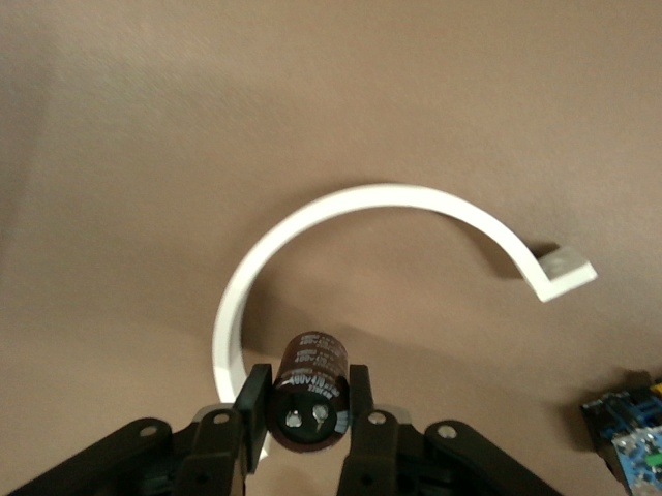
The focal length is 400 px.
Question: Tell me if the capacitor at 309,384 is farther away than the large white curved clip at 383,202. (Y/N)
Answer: N.

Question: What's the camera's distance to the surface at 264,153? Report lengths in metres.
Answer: About 0.185 m.

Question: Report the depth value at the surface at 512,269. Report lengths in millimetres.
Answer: The surface at 512,269 sits about 193 mm away.

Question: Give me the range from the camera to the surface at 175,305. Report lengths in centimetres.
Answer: It's about 20.3 cm away.

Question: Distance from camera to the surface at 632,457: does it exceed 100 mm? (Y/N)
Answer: Y.

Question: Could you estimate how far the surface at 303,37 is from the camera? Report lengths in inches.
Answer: 6.8 in from the camera.

